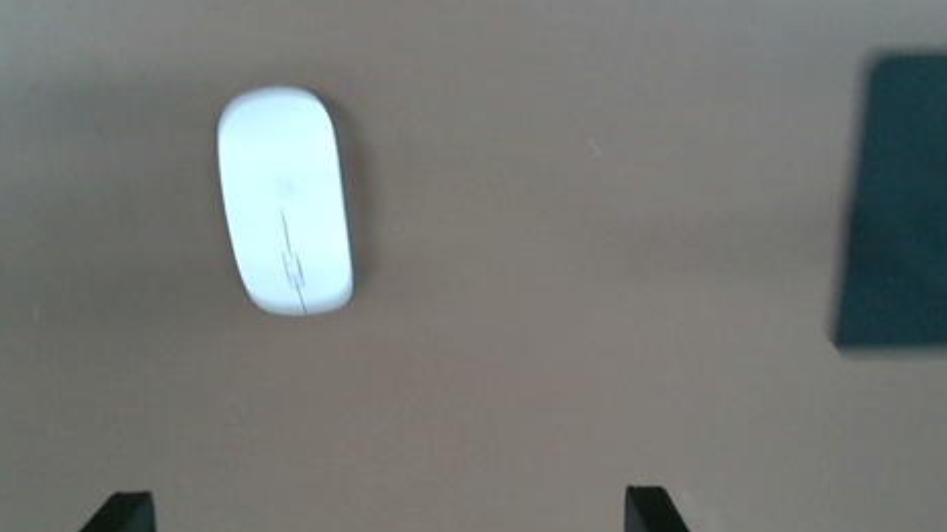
Report the horizontal and vertical correction that brings the gripper in line with the mouse at (277, 142). Measure in centimetres.
Answer:
left: 7.1 cm, up: 7.2 cm
Along the viewing direction, how far away is the mouse at (277, 142), in centimetres?
Answer:
38.4 cm
